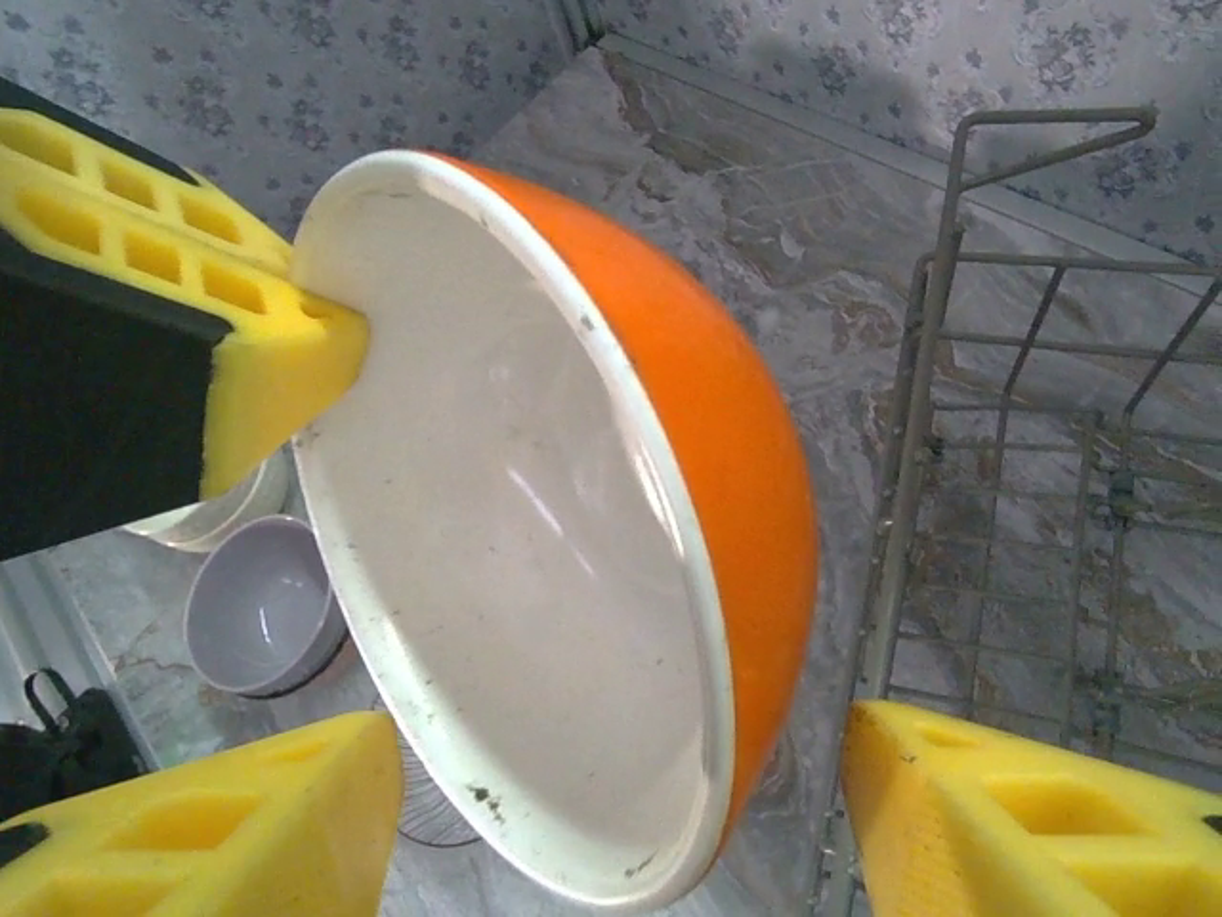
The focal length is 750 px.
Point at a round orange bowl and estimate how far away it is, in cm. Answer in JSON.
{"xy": [558, 486], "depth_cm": 16.0}
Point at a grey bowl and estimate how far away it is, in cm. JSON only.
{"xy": [264, 629], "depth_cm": 51.1}
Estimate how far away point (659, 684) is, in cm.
13.9
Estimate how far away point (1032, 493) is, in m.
0.446
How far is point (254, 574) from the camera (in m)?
0.514
